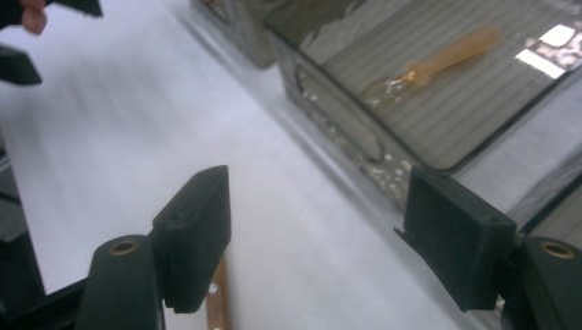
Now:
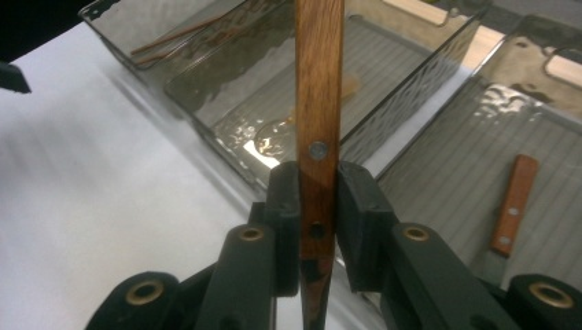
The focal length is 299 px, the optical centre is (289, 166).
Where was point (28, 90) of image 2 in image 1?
[100, 13]
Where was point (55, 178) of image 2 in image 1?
[119, 125]
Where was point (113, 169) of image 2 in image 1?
[183, 121]
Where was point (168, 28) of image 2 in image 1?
out of view
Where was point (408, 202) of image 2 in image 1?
[570, 198]
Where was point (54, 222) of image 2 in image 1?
[118, 175]
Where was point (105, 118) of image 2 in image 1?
[173, 62]
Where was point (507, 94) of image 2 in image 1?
out of view
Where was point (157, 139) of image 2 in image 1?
[234, 90]
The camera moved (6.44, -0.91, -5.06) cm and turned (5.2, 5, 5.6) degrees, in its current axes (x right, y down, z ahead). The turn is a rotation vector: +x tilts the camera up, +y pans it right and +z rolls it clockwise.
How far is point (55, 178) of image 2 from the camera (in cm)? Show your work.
In image 1: (119, 125)
Lens distortion: small
With the camera's turn undone = (119, 125) rotated by (-5.2, -5, -5.6) degrees = (82, 170)
Shift in x = 82 − 55 = 27 px
Pixels from centre = 82 − 289 = -207 px
Depth = (focal length × move right − pixels from centre × move ahead) / shift = (299 × 6.44 − (-207) × (-5.06)) / 27 = (1925.56 − 1047.42) / 27 = 878.14 / 27 = 32.5 cm
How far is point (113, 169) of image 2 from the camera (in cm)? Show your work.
In image 1: (183, 121)
Lens distortion: small
With the camera's turn undone = (183, 121) rotated by (-5.2, -5, -5.6) degrees = (151, 159)
Shift in x = 151 − 113 = 38 px
Pixels from centre = 151 − 289 = -138 px
Depth = (focal length × move right − pixels from centre × move ahead) / shift = (299 × 6.44 − (-138) × (-5.06)) / 38 = (1925.56 − 698.28) / 38 = 1227.28 / 38 = 32.3 cm
